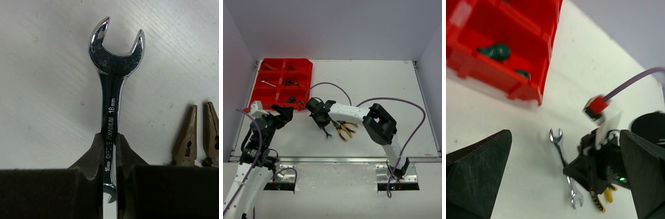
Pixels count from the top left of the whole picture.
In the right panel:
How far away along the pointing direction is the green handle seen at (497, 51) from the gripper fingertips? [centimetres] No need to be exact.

21 centimetres.

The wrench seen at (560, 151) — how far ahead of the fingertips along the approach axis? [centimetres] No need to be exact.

10 centimetres.

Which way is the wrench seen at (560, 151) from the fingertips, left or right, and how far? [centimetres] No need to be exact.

Left 2 centimetres.

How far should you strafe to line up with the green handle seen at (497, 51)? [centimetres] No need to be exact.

Left 13 centimetres.

